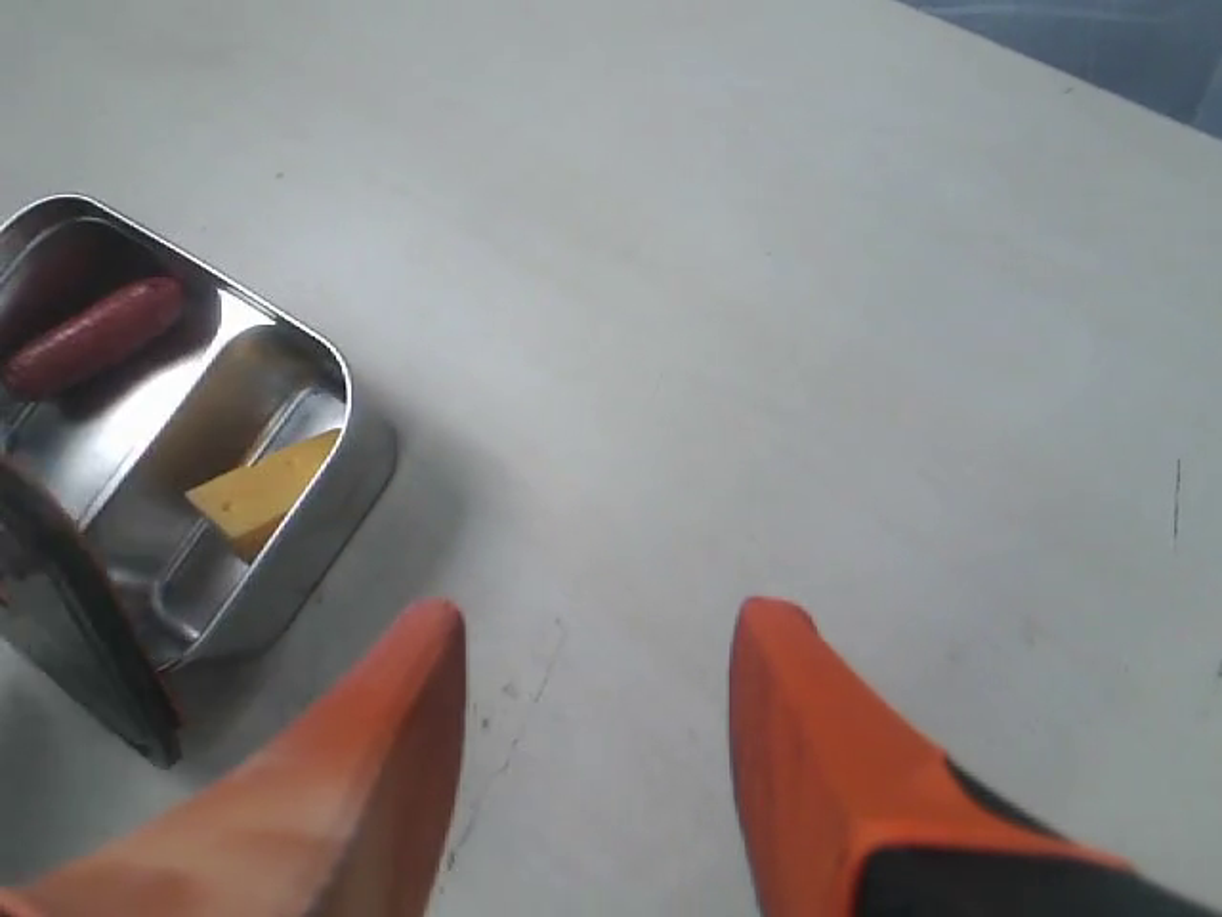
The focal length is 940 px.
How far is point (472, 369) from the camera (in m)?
0.437
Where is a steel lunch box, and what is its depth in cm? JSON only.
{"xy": [354, 461], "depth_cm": 38.7}
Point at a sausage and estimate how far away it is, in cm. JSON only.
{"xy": [94, 335], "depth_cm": 44.5}
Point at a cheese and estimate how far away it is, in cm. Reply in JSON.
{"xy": [266, 495], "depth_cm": 38.0}
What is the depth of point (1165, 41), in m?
0.400
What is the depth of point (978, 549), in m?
0.352
